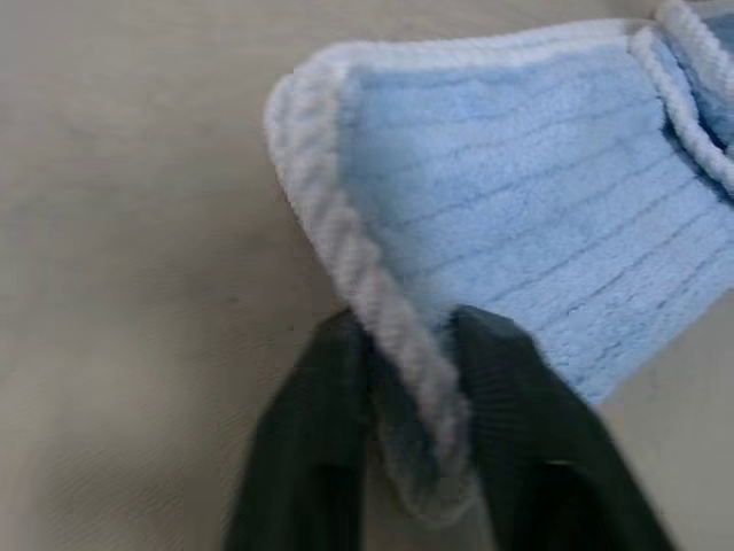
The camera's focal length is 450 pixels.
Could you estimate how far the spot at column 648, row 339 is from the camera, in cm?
About 11.9 cm.
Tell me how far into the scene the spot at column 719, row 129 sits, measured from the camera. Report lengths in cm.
Around 14.9 cm.
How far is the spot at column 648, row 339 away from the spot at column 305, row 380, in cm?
My estimate is 9.8 cm.
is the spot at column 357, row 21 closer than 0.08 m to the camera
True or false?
false
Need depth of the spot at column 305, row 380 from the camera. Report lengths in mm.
That's 69 mm.
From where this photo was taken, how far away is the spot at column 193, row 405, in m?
It's 0.086 m away.
